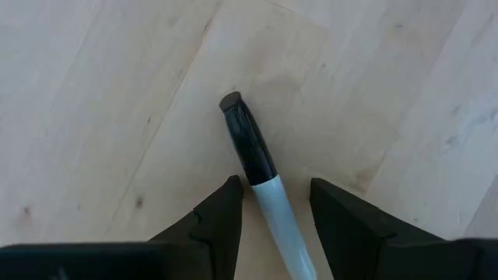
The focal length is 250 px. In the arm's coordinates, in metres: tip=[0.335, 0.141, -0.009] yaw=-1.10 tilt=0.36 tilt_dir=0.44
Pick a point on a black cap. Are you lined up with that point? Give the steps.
Black cap: pixel (250, 152)
Where the gripper would land: (274, 186)
Offset right in the image ≈ -0.010 m
Offset up in the image ≈ 0.015 m
Image right, in the arm's axes = (cos(yaw), sin(yaw)) = (cos(-1.10), sin(-1.10)) = (0.454, -0.891)
Image up, in the arm's axes = (-sin(yaw), cos(yaw)) = (0.891, 0.454)
Move = offset right × image right + offset up × image up = -0.010 × (0.454, -0.891) + 0.015 × (0.891, 0.454) = (0.009, 0.016) m
Target = tip + move = (0.335, 0.141) + (0.009, 0.016) = (0.344, 0.157) m
Length of the move = √(0.009² + 0.016²) = 0.018 m
Lined up (within 0.02 m)? 0.018 < 0.02, so yes
